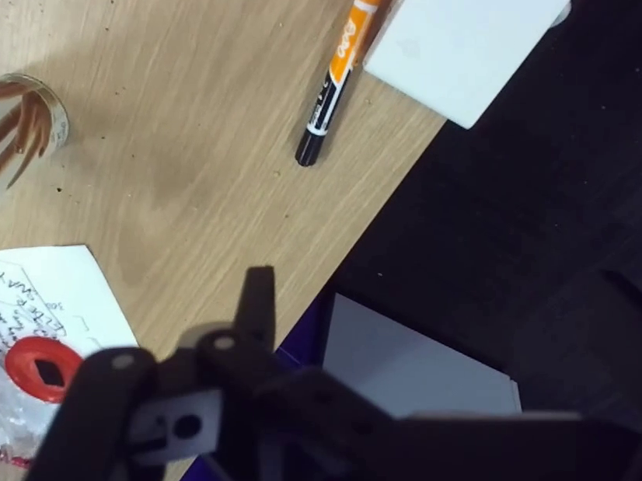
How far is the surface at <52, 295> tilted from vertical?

approximately 90°

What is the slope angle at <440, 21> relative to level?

approximately 4°

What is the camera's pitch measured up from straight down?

approximately 37°

